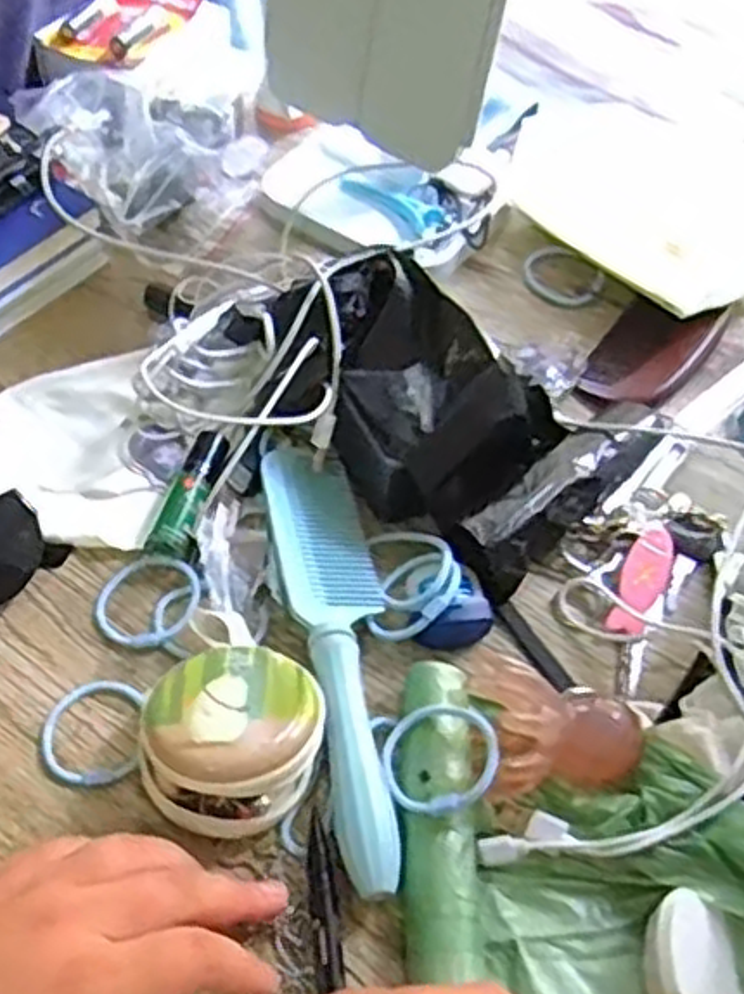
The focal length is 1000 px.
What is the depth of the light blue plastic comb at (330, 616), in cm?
43.5
